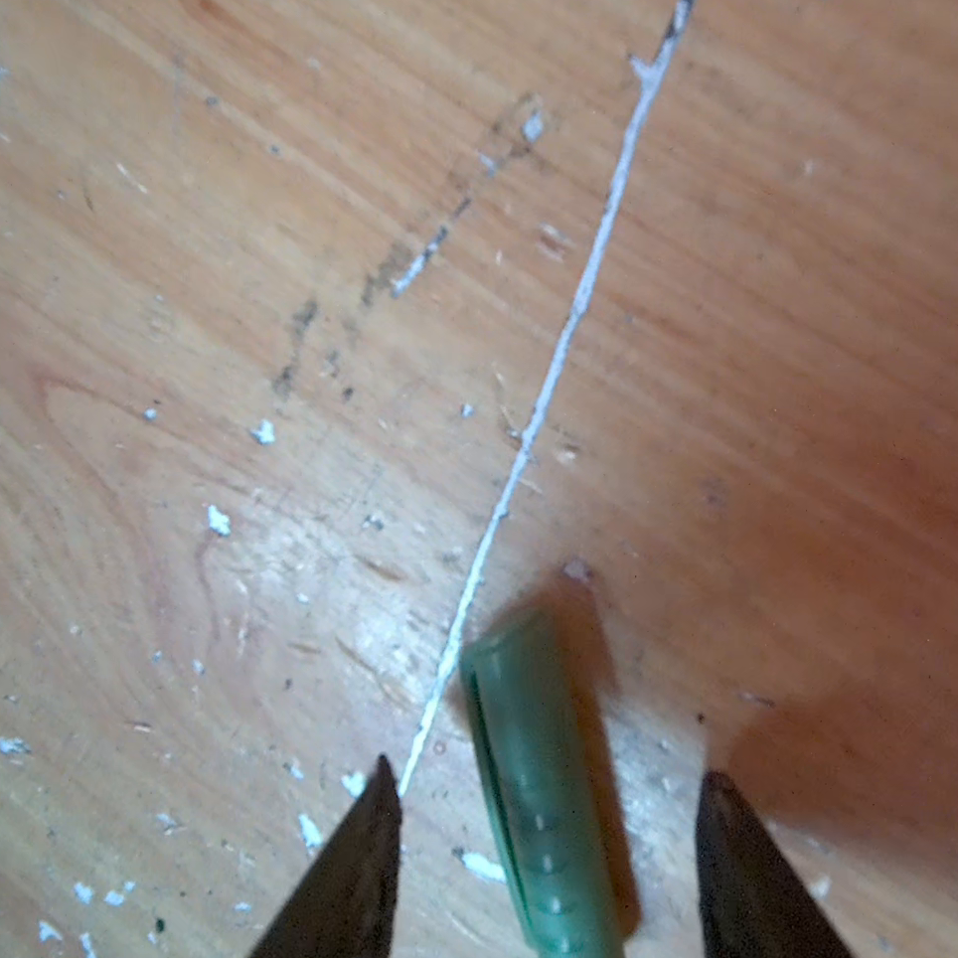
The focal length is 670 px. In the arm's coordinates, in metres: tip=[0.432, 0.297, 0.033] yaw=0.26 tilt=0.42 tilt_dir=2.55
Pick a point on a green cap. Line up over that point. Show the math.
Green cap: at (546, 812)
Going straight down, the gripper lands at: (545, 797)
Gap right in the image ≈ 0.000 m
Gap up in the image ≈ -0.002 m
Image right, in the arm's axes = (cos(yaw), sin(yaw)) = (cos(0.26), sin(0.26)) = (0.966, 0.257)
Image up, in the arm's axes = (-sin(yaw), cos(yaw)) = (-0.257, 0.966)
Move = gap right × image right + gap up × image up = 0.000 × (0.966, 0.257) + (-0.002) × (-0.257, 0.966) = (0.001, -0.002) m
New position = tip + move = (0.432, 0.297) + (0.001, -0.002) = (0.433, 0.295) m
Length of the move = √(0.001² + (-0.002)²) = 0.002 m
Lined up to begin with (within 0.02 m)? 0.002 < 0.02, so yes
